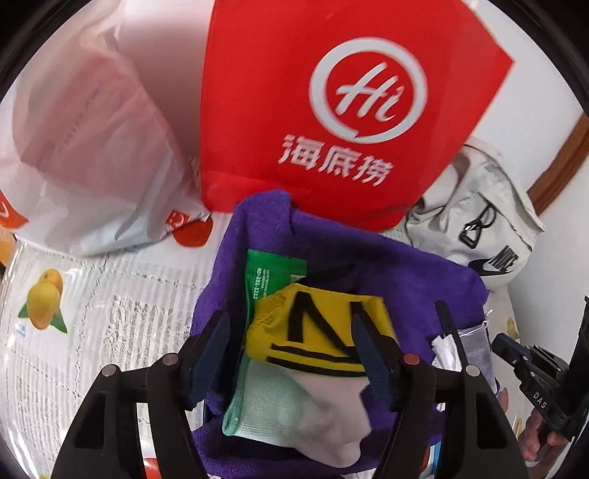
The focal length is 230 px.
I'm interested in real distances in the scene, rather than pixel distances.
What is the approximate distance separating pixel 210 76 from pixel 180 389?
6.71 inches

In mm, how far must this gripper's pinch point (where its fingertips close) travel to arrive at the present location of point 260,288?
60

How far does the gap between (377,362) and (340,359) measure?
0.06 metres

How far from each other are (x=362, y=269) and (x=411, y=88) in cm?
18.0

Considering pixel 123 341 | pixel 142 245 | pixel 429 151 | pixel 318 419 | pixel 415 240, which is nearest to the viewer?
pixel 318 419

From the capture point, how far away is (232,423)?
0.11 m

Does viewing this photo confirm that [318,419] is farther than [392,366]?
Yes

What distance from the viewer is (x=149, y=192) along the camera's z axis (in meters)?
0.15

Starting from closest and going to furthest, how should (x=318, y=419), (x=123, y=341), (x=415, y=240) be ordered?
(x=318, y=419), (x=123, y=341), (x=415, y=240)

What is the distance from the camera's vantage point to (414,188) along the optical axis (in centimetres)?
19.7

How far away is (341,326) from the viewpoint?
0.15m

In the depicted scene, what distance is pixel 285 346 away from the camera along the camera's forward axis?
130 millimetres

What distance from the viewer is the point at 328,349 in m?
0.13

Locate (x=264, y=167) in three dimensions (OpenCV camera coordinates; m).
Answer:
(-0.022, -0.073, 0.178)

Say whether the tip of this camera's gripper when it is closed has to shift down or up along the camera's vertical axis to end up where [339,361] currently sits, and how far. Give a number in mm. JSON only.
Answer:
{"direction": "down", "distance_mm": 31}

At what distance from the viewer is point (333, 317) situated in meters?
0.15

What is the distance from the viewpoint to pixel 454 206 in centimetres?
22.2

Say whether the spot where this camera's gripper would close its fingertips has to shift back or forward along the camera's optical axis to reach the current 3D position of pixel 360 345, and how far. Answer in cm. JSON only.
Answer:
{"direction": "back", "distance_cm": 3.2}

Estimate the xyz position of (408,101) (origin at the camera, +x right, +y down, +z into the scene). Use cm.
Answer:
(8.5, -11.1, 11.9)

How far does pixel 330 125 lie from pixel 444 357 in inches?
9.84

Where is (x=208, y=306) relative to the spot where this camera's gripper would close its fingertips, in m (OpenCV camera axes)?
(-0.056, 0.000, 0.013)

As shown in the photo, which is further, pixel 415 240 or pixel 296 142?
pixel 415 240

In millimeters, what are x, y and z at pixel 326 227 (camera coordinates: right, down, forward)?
(33, -26, 206)

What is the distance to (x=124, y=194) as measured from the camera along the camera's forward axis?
0.13 metres

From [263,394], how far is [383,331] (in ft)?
0.30

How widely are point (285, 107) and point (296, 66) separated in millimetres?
32

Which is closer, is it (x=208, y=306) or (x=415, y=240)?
(x=208, y=306)
